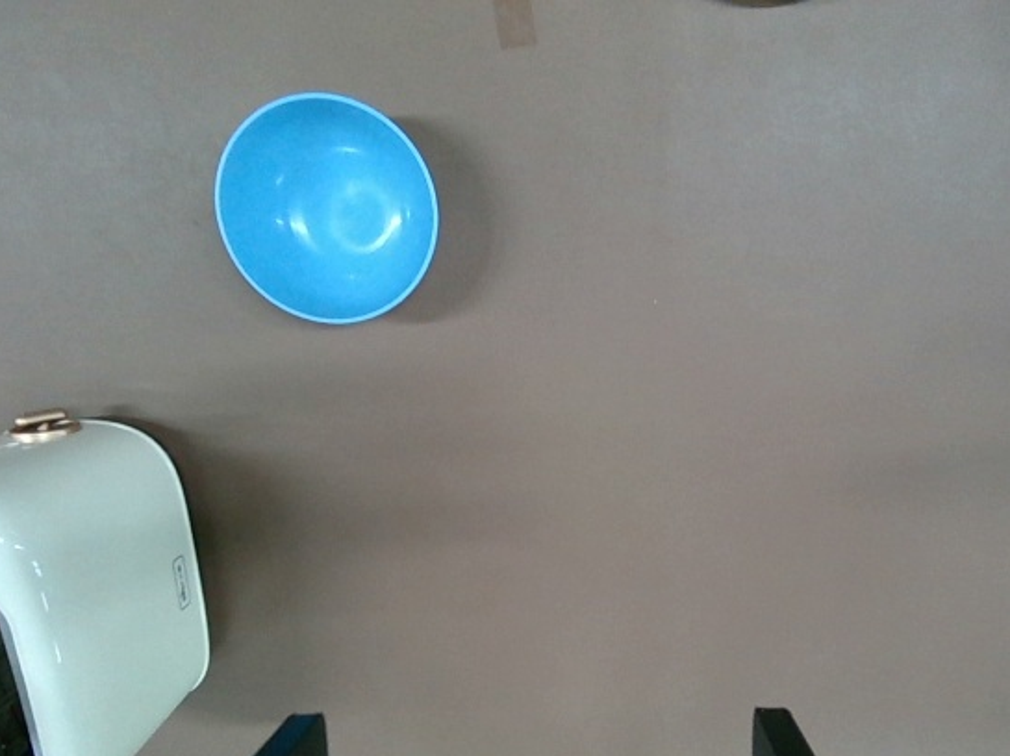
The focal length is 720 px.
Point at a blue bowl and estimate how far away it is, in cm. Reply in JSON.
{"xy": [327, 193], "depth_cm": 47.7}
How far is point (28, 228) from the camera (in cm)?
48.7
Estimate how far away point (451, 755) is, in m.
0.628
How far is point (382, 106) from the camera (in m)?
0.472
